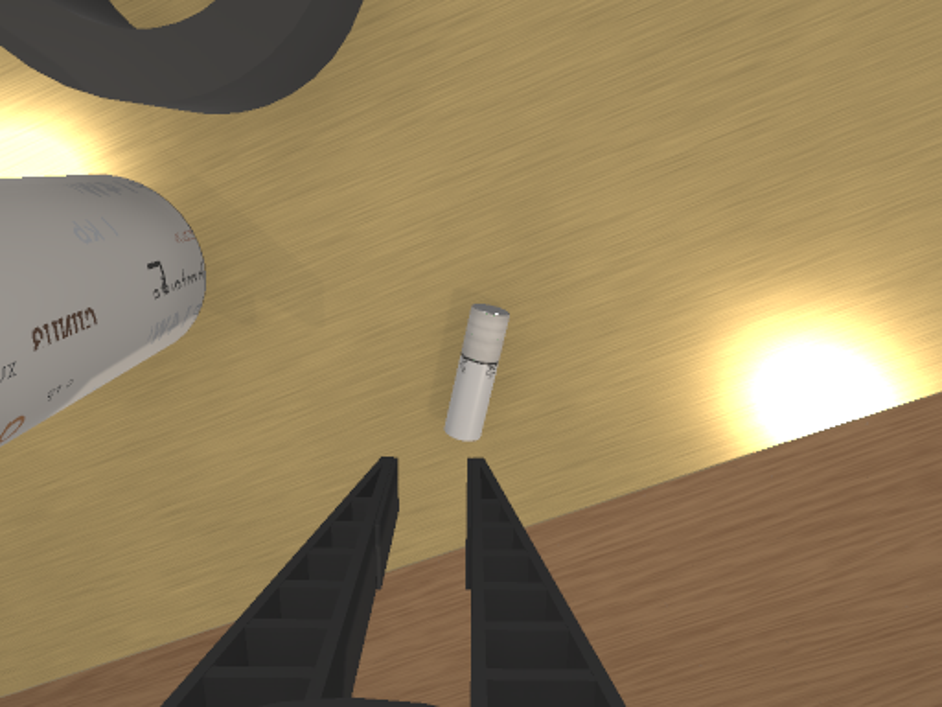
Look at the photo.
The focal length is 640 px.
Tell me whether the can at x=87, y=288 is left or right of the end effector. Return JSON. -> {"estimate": "left"}
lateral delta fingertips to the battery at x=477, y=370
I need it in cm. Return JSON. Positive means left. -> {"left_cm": -1.3}
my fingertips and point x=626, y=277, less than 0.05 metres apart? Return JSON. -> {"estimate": false}
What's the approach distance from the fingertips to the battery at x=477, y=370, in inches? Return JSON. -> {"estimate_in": 2.4}
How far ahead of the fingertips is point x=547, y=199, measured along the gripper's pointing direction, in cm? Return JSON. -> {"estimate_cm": 7.3}
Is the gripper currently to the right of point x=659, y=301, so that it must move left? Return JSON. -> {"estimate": false}
